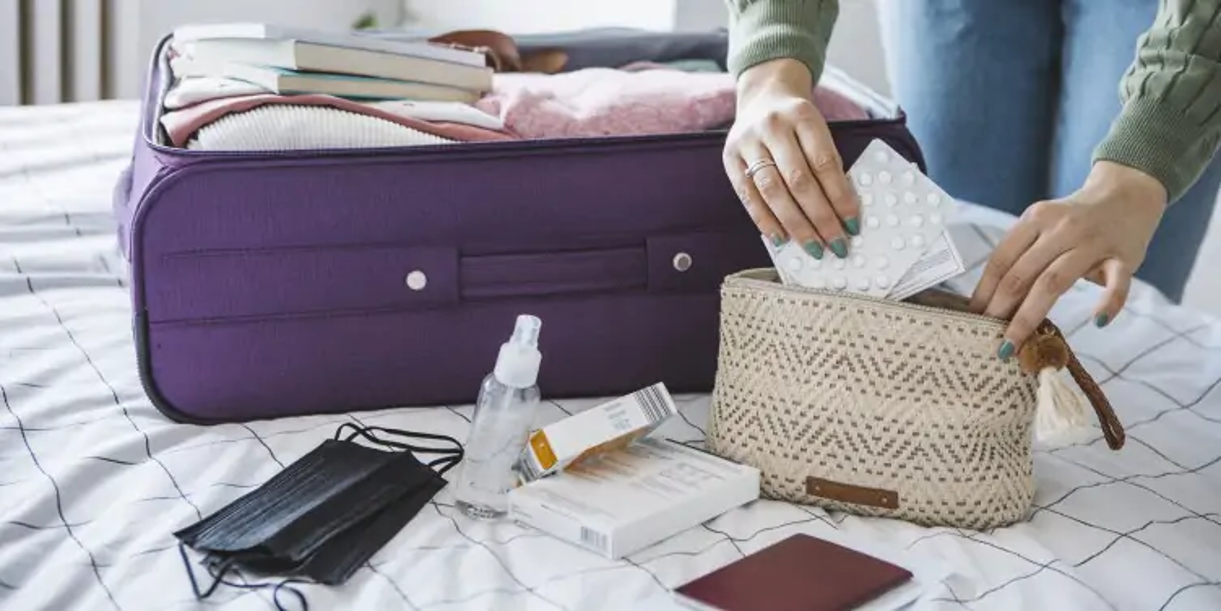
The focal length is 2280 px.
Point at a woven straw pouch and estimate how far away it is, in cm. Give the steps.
Pixel: (887, 402)
Edges: (718, 369), (1121, 444)
Span in pixels = √((1121 - 718)² + (444 - 369)²) = 410 px
Real span ≈ 25.5 cm
Depth = focal length · real span / span in pixels = 2280 · 25.5 / 410 = 141.8 cm
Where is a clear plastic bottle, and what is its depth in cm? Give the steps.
Pixel: (500, 424)
Edges: (474, 517), (531, 316)
Span in pixels = √((531 - 474)² + (517 - 316)²) = 209 px
Real span ≈ 13.3 cm
Depth = focal length · real span / span in pixels = 2280 · 13.3 / 209 = 145.1 cm
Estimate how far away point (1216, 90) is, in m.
1.512
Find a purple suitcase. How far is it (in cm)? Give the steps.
Pixel: (432, 262)
Edges: (133, 288), (919, 164)
Span in pixels = √((919 - 133)² + (288 - 164)²) = 796 px
Real span ≈ 54.4 cm
Depth = focal length · real span / span in pixels = 2280 · 54.4 / 796 = 155.8 cm
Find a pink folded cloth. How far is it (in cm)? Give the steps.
Pixel: (625, 103)
Edges: (476, 103), (862, 109)
Span in pixels = √((862 - 476)² + (109 - 103)²) = 386 px
Real span ≈ 28.7 cm
Depth = focal length · real span / span in pixels = 2280 · 28.7 / 386 = 169.5 cm
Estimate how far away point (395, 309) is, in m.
1.560
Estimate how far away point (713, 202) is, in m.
1.599
